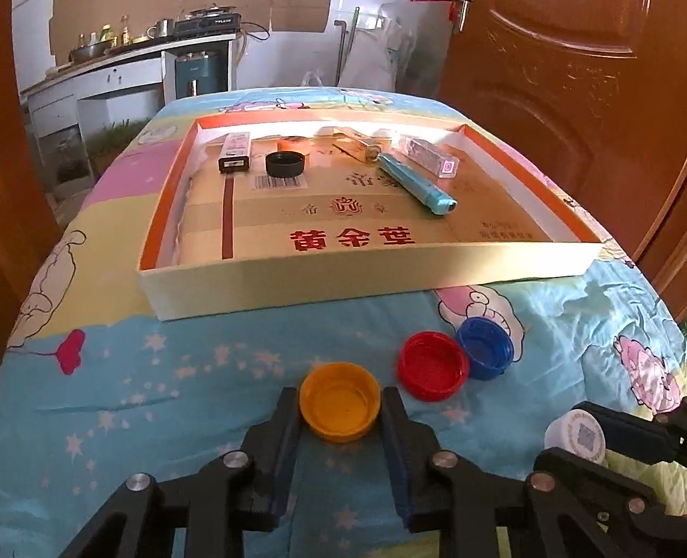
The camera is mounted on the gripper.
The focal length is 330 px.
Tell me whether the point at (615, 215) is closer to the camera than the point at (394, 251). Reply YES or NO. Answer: NO
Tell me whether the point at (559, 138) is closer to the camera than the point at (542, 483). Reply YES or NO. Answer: NO
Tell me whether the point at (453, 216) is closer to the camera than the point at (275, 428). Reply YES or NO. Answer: NO
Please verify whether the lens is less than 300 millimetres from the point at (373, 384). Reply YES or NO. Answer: YES
